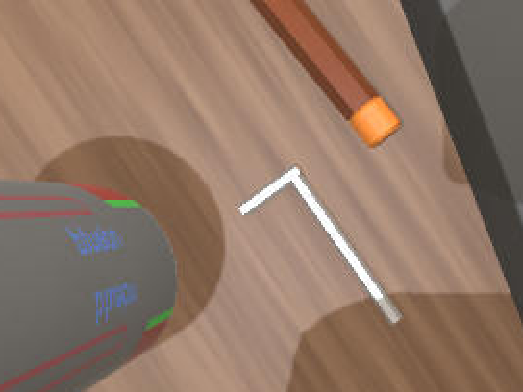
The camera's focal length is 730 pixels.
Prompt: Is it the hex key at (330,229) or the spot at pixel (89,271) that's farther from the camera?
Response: the hex key at (330,229)

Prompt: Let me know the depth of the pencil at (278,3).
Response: 19.8 centimetres

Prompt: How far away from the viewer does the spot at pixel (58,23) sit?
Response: 21.8 centimetres

